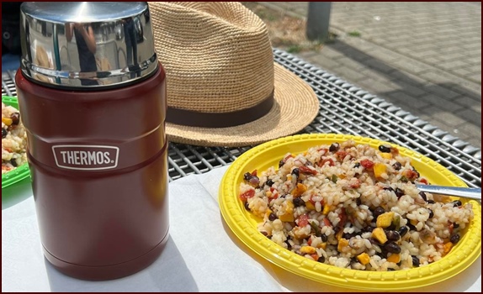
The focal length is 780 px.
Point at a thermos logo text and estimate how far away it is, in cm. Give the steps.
Position in the image: (86, 157)
Opposite edges: (54, 156), (117, 158)
Size in pixels = sqrt((117 - 54)^2 + (158 - 156)^2) = 63 px
Real size ≈ 4.4 cm
Distance from the camera = focal length * real size / size in pixels = 780 * 4.4 / 63 = 54.5 cm
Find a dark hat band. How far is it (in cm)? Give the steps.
Position in the image: (220, 116)
Opposite edges: (166, 120), (271, 108)
Size in pixels = sqrt((271 - 166)^2 + (120 - 108)^2) = 106 px
Real size ≈ 11.5 cm
Distance from the camera = focal length * real size / size in pixels = 780 * 11.5 / 106 = 84.6 cm
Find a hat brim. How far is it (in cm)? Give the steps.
Position in the image: (263, 128)
Opposite edges: (171, 141), (315, 97)
Size in pixels = sqrt((315 - 171)^2 + (141 - 97)^2) = 151 px
Real size ≈ 16.9 cm
Distance from the camera = focal length * real size / size in pixels = 780 * 16.9 / 151 = 87.3 cm
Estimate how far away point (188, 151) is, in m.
0.806
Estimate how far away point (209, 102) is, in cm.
83.7
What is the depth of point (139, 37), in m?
0.536
